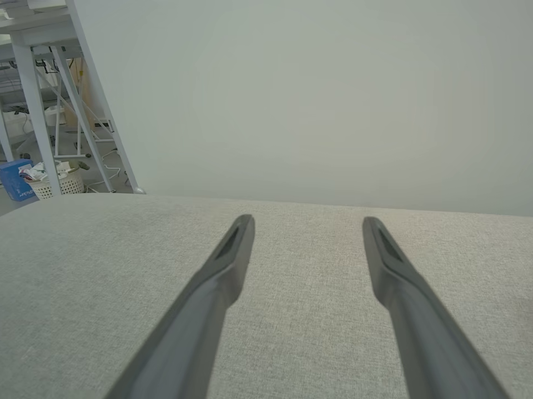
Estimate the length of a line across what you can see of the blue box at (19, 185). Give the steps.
Actual span ≈ 22.5 cm
Edge pixels: (12, 161), (24, 199)
Apparent span = √((24 − 12)² + (199 − 161)²) = 40 px
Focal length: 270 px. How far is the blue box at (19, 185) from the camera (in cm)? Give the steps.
Distance = focal length × actual span / apparent span = 270 × 22.5 / 40 = 151.9 cm
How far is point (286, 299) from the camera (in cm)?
27.5
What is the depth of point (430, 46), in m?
0.485
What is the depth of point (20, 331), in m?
0.259
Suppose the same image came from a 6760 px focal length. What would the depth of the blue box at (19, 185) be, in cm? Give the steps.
Distance = focal length × actual span / apparent span = 6760 × 22.5 / 40 = 3802.5 cm
